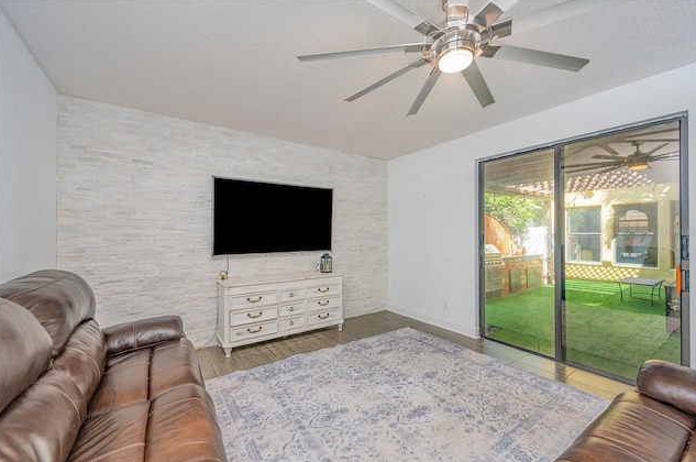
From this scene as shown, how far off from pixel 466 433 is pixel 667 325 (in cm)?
196

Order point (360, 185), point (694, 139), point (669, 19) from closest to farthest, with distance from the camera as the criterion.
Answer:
point (669, 19), point (694, 139), point (360, 185)

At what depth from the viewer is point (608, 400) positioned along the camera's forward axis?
2.22m

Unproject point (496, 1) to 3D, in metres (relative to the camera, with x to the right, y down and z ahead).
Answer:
(0.60, -0.93, 1.22)

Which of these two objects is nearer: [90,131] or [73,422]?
[73,422]

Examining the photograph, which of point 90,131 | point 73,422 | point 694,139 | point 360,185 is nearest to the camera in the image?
point 73,422

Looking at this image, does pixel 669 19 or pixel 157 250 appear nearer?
pixel 669 19

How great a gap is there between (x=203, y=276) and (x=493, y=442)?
300 centimetres

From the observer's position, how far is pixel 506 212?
351 centimetres

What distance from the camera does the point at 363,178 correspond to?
183 inches

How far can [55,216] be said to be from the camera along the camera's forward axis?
259 cm

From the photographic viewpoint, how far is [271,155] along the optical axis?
3755 mm

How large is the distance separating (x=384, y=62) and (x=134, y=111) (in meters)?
2.49

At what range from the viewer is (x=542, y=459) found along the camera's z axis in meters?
1.66

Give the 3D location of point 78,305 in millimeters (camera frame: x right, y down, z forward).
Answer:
(-1520, 419, 1678)

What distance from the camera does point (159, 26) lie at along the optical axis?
1.76m

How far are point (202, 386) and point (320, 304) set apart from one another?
2.17 meters

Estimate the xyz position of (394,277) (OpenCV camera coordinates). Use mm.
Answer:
(740, 752, 4803)

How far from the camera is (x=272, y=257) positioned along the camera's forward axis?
12.5 ft

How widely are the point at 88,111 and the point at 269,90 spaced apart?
5.69 feet

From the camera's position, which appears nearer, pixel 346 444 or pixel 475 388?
pixel 346 444

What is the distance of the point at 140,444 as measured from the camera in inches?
44.3

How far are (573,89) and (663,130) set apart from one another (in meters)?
0.74
